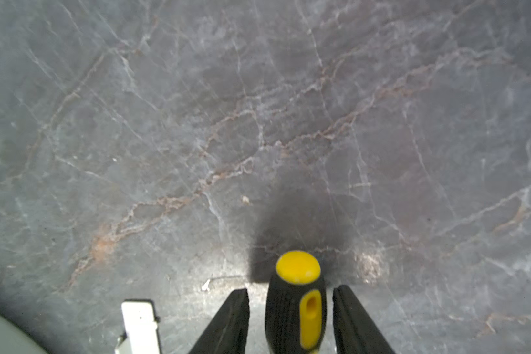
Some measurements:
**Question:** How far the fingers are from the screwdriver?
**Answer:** 1.6 cm

